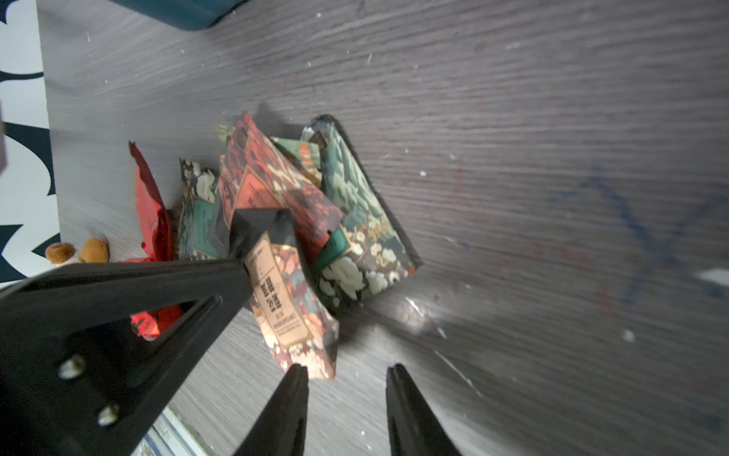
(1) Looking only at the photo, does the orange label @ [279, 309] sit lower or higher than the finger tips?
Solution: Higher.
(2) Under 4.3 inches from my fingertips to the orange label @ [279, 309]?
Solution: Yes.
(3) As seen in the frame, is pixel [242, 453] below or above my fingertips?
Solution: Below.
